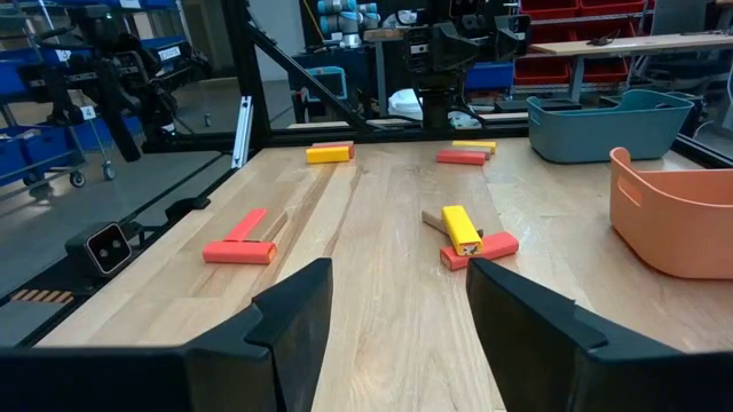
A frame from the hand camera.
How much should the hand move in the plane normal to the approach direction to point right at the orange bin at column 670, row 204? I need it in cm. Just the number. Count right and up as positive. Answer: [+22.6, -4.3]
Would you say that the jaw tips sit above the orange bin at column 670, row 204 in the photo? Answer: no
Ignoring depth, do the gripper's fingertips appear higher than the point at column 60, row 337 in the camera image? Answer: yes
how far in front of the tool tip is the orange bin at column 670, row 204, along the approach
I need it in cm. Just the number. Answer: 17.5
